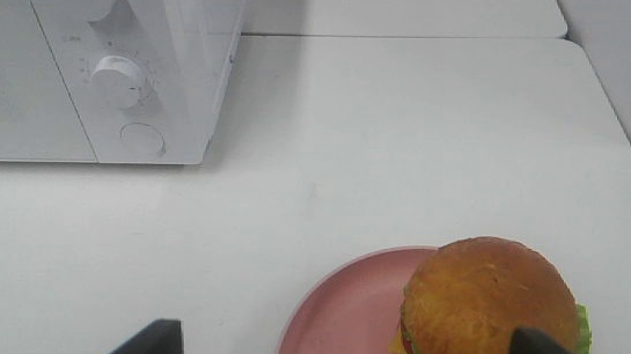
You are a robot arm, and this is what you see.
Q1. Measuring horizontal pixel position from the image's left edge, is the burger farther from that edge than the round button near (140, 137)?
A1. yes

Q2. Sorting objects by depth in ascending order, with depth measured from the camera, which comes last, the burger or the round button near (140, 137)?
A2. the round button

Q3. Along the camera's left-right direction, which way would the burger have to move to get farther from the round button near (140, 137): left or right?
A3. right

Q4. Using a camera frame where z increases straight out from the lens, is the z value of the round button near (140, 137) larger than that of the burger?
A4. yes

